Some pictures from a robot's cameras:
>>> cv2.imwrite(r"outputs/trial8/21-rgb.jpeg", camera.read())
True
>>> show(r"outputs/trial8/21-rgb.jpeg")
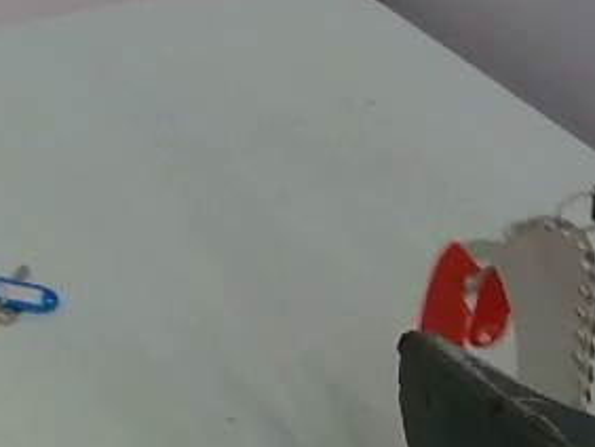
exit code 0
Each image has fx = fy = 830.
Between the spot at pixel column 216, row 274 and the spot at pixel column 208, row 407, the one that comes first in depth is the spot at pixel column 208, row 407.
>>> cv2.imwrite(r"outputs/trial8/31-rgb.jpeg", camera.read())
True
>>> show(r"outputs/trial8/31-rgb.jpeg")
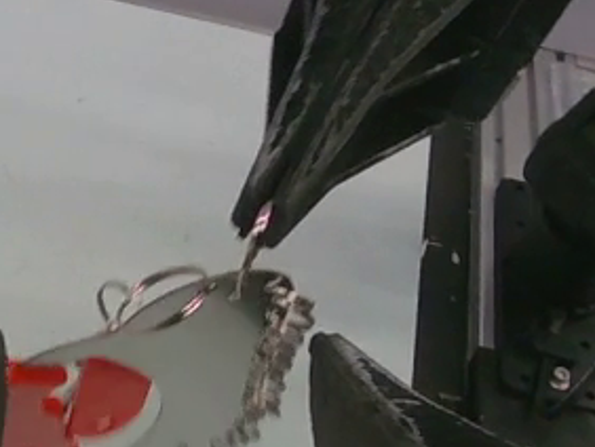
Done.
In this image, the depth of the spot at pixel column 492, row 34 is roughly 21.4 centimetres.
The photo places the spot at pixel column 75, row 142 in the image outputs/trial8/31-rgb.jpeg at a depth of 61.6 centimetres.
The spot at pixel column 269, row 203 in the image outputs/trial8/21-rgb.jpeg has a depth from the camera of 65.5 centimetres.
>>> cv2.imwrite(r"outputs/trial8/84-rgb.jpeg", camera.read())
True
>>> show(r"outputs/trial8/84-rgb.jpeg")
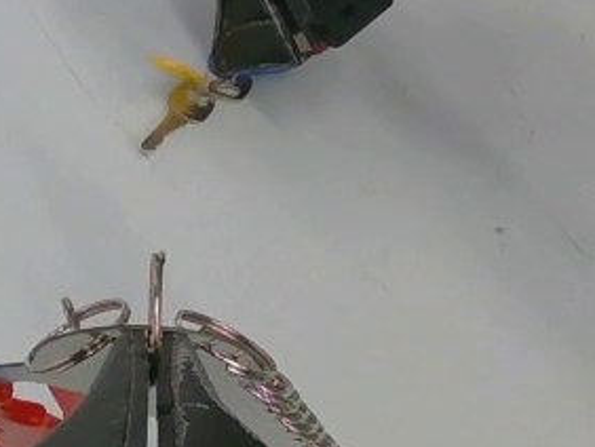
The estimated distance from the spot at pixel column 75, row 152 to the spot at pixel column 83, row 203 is 3.3 centimetres.
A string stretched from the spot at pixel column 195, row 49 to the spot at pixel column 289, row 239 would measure 13.4 centimetres.
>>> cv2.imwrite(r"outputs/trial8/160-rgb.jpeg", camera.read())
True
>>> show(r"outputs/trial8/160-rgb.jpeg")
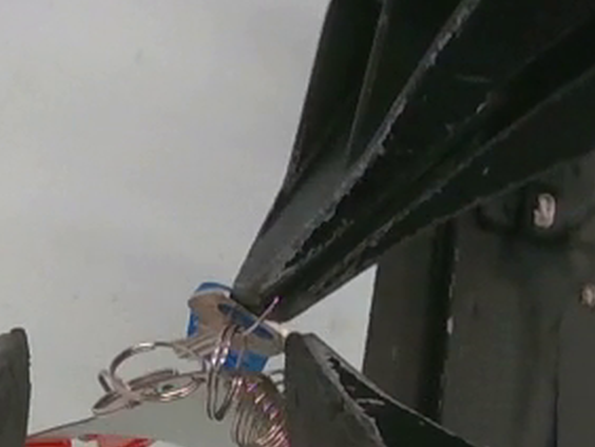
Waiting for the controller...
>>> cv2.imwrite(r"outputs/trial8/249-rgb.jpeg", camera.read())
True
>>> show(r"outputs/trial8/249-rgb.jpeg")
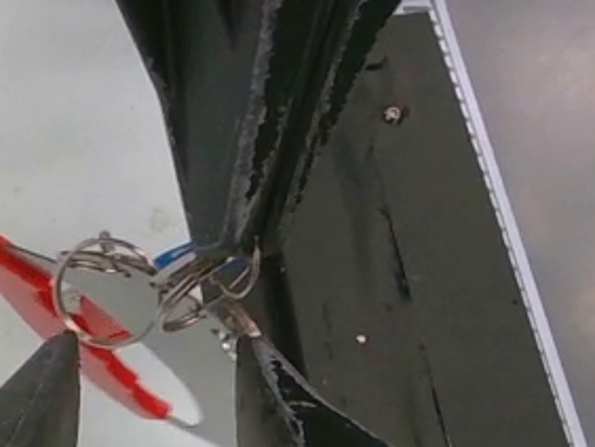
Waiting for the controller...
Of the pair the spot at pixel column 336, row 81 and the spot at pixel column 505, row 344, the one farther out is the spot at pixel column 505, row 344.
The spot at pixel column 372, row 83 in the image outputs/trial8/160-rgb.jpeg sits 16.9 centimetres from the camera.
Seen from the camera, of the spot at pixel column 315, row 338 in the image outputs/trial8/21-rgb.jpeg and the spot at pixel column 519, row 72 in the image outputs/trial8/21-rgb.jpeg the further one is the spot at pixel column 519, row 72 in the image outputs/trial8/21-rgb.jpeg.
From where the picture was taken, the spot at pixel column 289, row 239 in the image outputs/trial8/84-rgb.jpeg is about 41.8 centimetres away.
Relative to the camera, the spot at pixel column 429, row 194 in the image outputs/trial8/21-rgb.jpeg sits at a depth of 72.5 centimetres.
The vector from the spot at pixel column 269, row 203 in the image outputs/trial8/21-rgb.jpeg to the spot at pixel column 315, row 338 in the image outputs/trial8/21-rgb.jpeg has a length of 13.6 centimetres.
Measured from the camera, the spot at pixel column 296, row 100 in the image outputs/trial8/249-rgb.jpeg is 12.2 centimetres away.
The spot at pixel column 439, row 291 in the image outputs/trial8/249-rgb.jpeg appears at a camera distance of 42.7 centimetres.
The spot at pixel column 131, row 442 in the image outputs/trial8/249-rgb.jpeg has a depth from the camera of 36.0 centimetres.
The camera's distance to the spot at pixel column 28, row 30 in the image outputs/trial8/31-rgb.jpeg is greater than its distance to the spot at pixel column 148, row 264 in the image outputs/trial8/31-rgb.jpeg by 15.4 centimetres.
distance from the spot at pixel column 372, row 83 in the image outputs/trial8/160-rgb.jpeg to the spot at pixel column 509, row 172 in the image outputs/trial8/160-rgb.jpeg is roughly 3.3 centimetres
